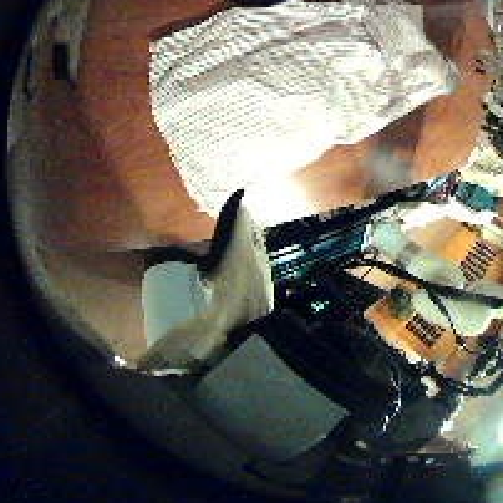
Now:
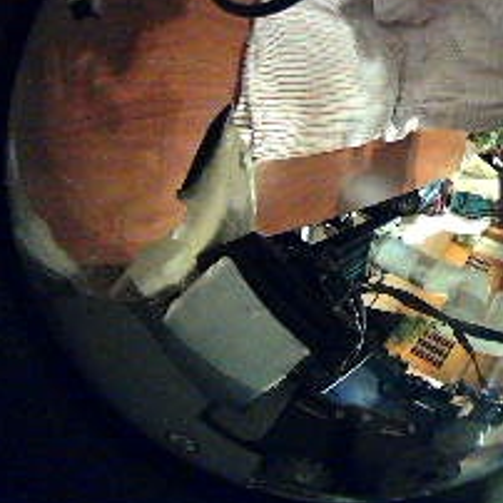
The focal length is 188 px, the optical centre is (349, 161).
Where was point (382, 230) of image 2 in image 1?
[380, 215]
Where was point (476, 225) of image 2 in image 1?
[480, 215]
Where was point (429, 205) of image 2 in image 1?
[434, 193]
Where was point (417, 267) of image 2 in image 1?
[403, 252]
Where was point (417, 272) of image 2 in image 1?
[402, 257]
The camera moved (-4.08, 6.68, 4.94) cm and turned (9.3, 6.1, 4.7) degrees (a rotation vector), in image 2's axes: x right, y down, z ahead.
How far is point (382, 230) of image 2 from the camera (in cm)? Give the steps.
In image 1: (380, 215)
Lens distortion: small
Corrected for the turn = (380, 215) rotated by (-9.3, -6.1, -4.7) degrees = (367, 247)
Disparity in y = 247 − 230 = 17 px
Pixels from centre = 247 − 161 = 86 px
Depth = (focal length × move down − pixels from centre × move ahead) ÷ disparity = (188 × 6.68 − 86 × 4.94) ÷ 17 = (1255.84 − 424.84) ÷ 17 = 831 ÷ 17 = 48.9 cm
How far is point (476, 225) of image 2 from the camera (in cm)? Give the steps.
In image 1: (480, 215)
Lens distortion: too large to triangulate
Depth by eye ≈ 110.4 cm
